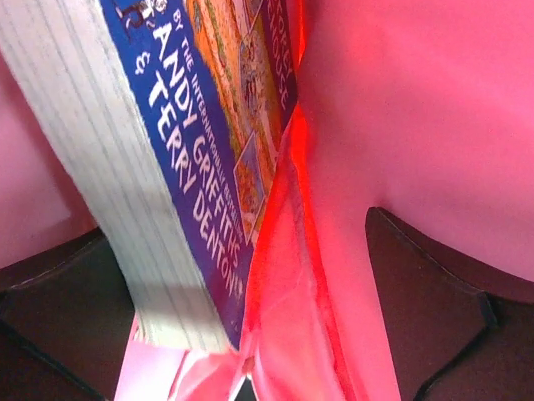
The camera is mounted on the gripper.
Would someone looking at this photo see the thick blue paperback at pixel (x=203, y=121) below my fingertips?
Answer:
no
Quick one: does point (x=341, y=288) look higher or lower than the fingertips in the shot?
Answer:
lower
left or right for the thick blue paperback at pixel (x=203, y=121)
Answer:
left
